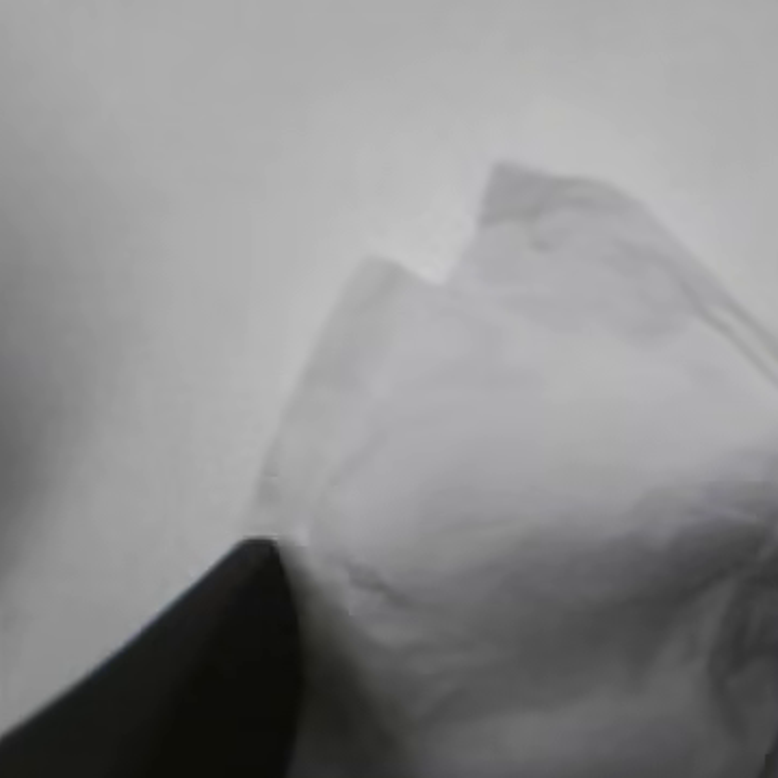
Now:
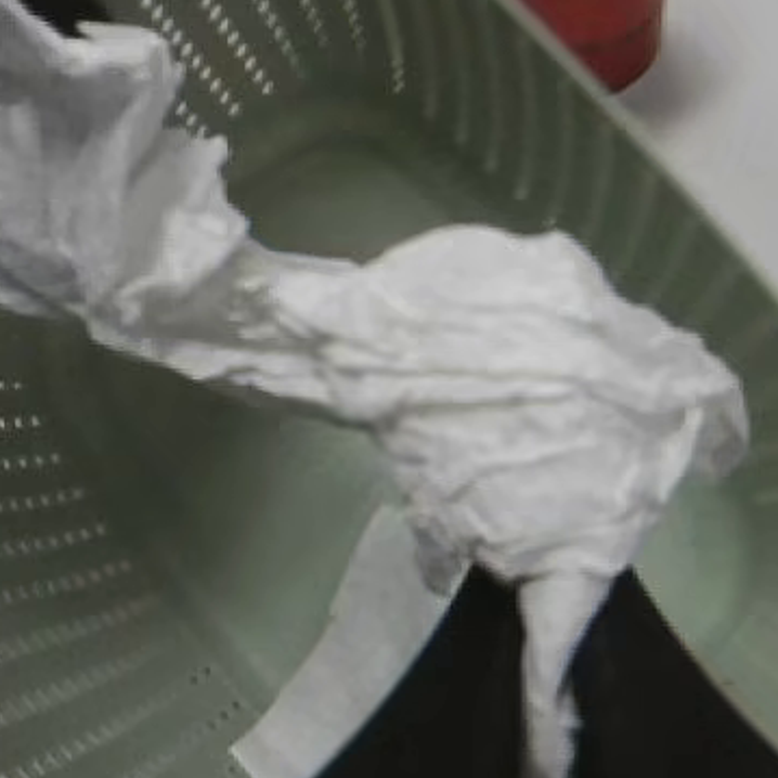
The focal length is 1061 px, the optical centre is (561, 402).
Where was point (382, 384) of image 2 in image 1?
moved
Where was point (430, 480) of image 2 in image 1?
moved
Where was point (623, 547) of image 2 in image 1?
moved
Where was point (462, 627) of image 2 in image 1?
on the gripper
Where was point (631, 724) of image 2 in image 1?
on the gripper
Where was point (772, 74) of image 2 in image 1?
out of view
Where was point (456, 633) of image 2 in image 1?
on the gripper
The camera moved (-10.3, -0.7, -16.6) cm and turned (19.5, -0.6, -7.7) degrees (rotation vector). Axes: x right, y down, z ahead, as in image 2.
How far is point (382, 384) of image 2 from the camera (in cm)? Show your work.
Match in image 1: it moved, so can't triangulate
Estimated depth ≈ 11.4 cm
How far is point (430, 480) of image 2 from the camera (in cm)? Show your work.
Match in image 1: it moved, so can't triangulate
Estimated depth ≈ 11.1 cm
